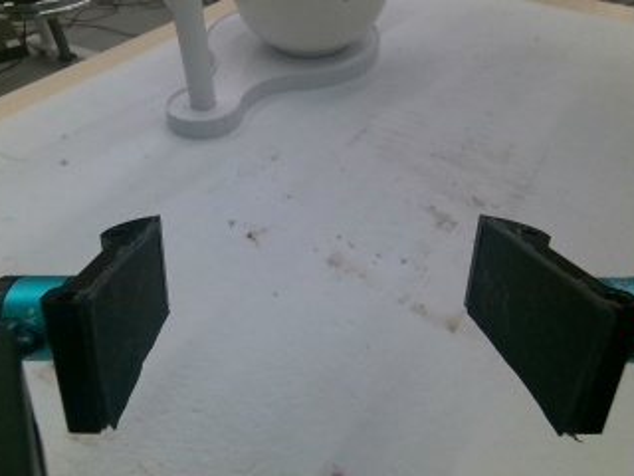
Estimate how far from the lens the surface at 40,139 is. Use mm.
That's 306 millimeters.
What's the distance to the bowl at 310,24 from the camera position? Use mm.
339 millimeters or so.
Could you figure out which of the surface at 335,56 and the surface at 60,135 is farther away?
The surface at 335,56 is further away.
